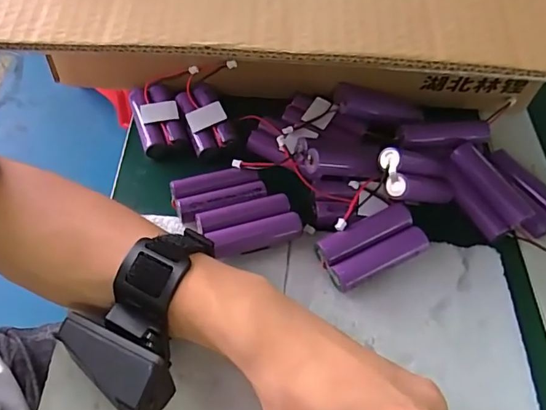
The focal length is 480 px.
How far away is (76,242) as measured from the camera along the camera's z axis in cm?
27.2

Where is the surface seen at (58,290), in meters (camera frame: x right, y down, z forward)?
(-0.129, 0.051, 0.275)

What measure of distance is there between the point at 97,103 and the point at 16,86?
0.31 m

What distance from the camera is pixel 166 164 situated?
0.37 meters

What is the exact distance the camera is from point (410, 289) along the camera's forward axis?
1.080 ft

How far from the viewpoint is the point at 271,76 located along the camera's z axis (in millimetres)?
384

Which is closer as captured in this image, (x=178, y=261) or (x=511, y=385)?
(x=178, y=261)

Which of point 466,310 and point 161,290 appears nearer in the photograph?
point 161,290

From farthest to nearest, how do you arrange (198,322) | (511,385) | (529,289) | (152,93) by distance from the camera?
1. (152,93)
2. (529,289)
3. (511,385)
4. (198,322)

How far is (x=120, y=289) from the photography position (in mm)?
260

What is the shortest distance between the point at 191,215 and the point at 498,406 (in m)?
0.21

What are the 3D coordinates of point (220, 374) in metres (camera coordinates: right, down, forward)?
(-0.033, 0.099, 0.289)

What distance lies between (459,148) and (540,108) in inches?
7.96

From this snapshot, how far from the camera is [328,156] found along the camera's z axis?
346 millimetres

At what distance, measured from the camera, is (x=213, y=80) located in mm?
394

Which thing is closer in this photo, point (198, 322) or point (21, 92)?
point (198, 322)

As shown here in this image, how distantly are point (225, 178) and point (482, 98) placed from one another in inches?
9.01

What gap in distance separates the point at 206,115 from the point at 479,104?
231mm

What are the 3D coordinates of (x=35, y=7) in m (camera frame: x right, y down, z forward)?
(-0.128, -0.107, 0.234)

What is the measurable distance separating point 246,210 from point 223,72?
0.12 metres

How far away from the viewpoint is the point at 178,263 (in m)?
0.26

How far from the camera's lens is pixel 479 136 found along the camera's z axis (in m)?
0.39

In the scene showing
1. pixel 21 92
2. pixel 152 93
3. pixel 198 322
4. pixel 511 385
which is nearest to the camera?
pixel 198 322
